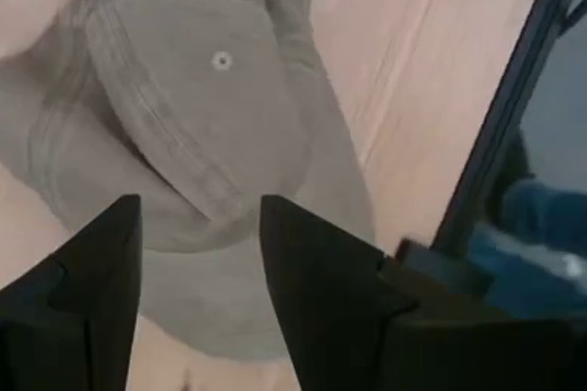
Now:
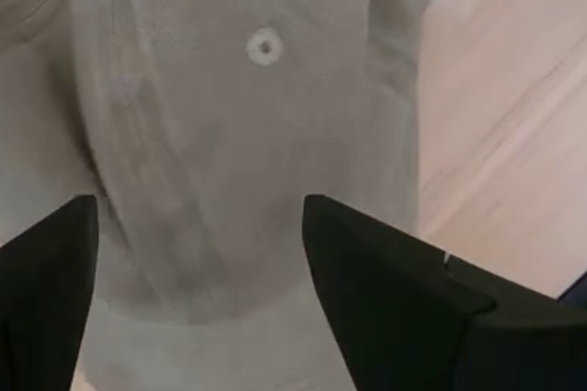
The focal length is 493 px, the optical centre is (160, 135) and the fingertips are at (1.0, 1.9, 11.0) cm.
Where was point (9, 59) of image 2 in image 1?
[76, 113]
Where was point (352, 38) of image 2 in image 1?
[269, 43]
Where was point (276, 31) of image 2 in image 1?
[225, 50]
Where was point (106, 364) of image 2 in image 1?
[178, 299]
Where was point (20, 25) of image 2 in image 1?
[70, 92]
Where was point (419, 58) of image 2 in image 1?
[313, 42]
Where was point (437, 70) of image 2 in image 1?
[327, 46]
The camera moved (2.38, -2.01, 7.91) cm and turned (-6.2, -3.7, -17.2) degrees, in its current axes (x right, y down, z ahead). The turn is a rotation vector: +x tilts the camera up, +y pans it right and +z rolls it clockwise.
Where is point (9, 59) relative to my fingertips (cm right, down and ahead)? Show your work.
In image 1: (76, 113)
Lens distortion: small
With the camera's turn undone = (76, 113) rotated by (6.2, 3.7, 17.2) degrees = (125, 41)
Parallax in x = 125 − 9 = 116 px
Pixels from centre = 125 − 160 = -35 px
Depth = (focal length × move right − pixels from centre × move ahead) ÷ parallax = (493 × 2.38 − (-35) × 7.91) ÷ 116 = (1173.34 − (-276.85)) ÷ 116 = 1450.19 ÷ 116 = 12.5 cm
Right of the camera = (x − centre x) × depth ÷ focal length = (9 − 160) × 12.5 ÷ 493 = -3.8 cm
Down from the camera = (y − centre y) × depth ÷ focal length = (59 − 135) × 12.5 ÷ 493 = -1.9 cm
Offset = (right, down, depth) − fingertips = (-3.8, -1.9, 12.5) − (1.0, 1.9, 11.0) = (-4.8, -3.8, 1.5) cm
Would closing now pinch that exact spot? no
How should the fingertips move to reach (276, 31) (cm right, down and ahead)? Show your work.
In image 1: (225, 50)
Lens distortion: small, but the parallax is too slight for a reliable depth
Estimated depth ≈ 12.7 cm
Right of the camera = (x − centre x) × depth ÷ focal length = (276 − 160) × 12.7 ÷ 493 = 3.0 cm
Down from the camera = (y − centre y) × depth ÷ focal length = (31 − 135) × 12.7 ÷ 493 = -2.7 cm
Offset = (right, down, depth) − fingertips = (3.0, -2.7, 12.7) − (1.0, 1.9, 11.0) = (2.0, -4.6, 1.7) cm
Would closing now pinch that exact spot? no
